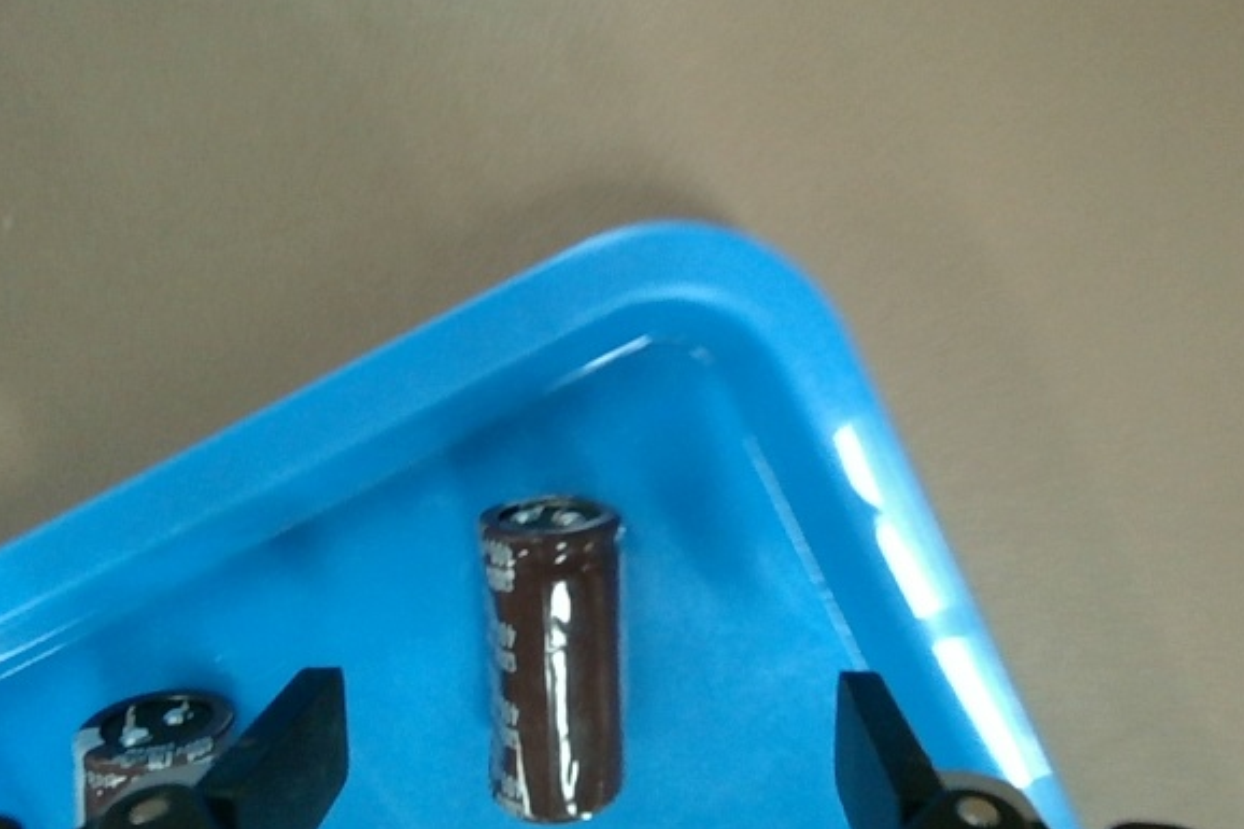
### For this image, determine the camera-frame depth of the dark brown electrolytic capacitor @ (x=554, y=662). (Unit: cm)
That's 16 cm.

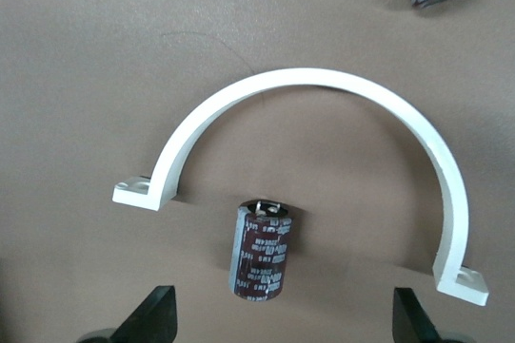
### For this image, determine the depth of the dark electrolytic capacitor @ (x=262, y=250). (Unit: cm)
That's 18 cm.

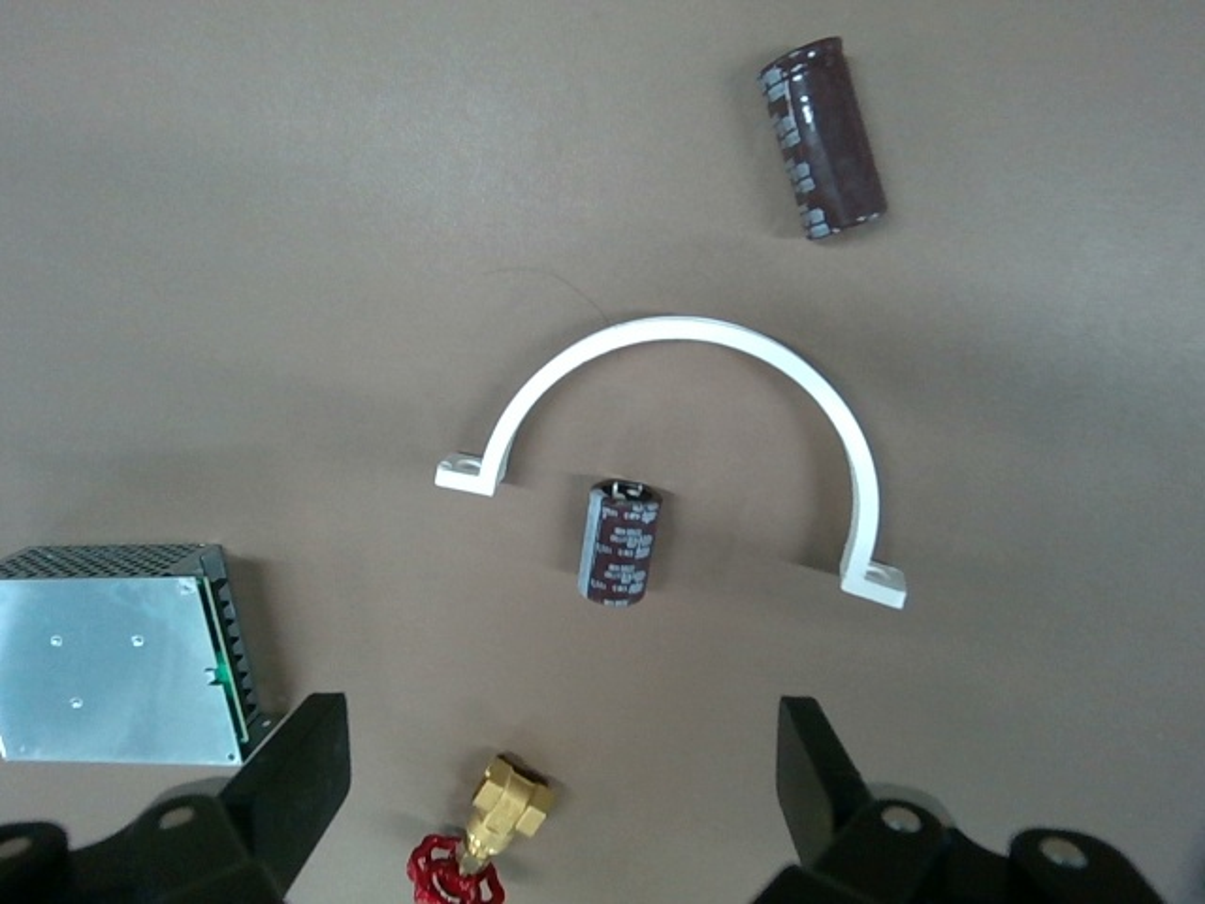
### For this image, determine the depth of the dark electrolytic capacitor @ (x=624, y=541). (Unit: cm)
That's 30 cm.

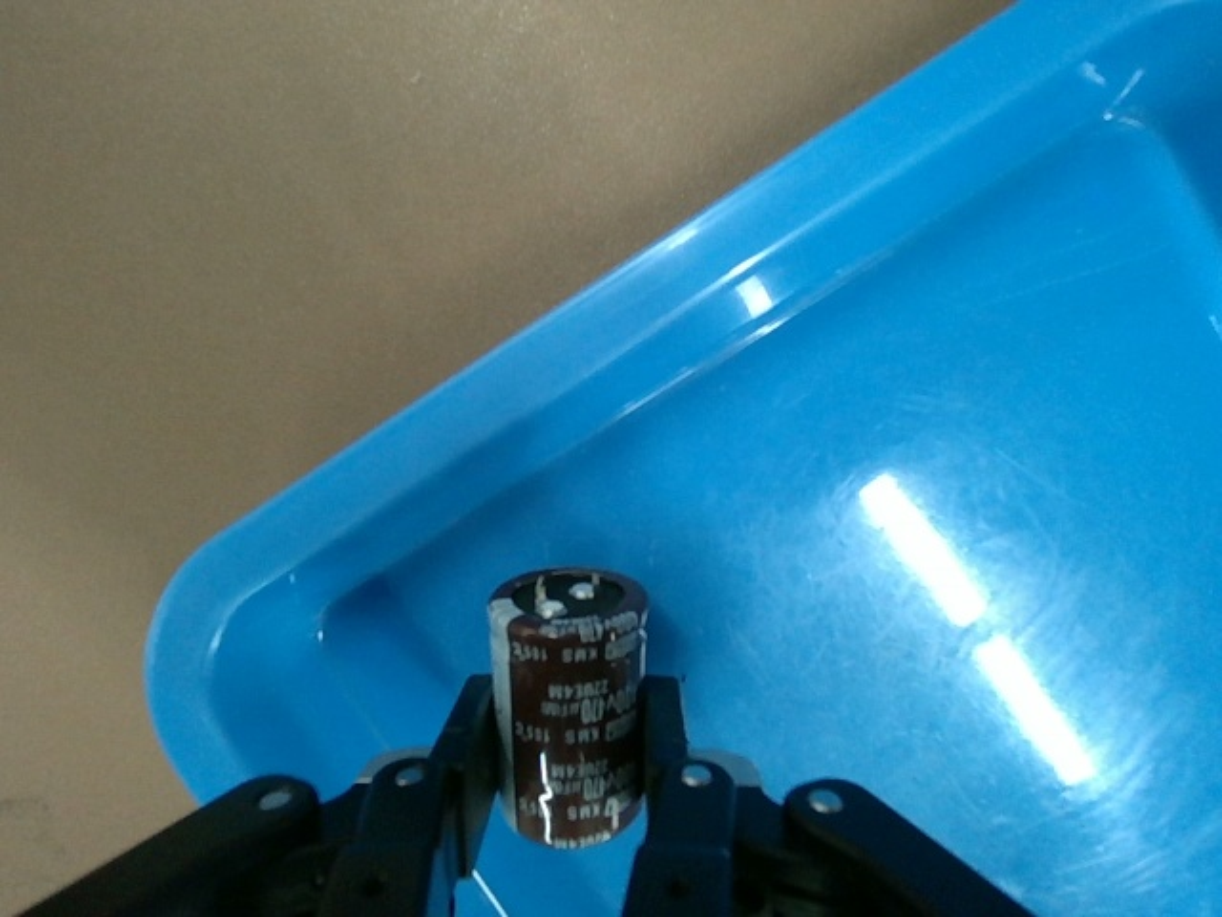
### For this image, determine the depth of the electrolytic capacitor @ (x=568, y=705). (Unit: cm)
That's 13 cm.

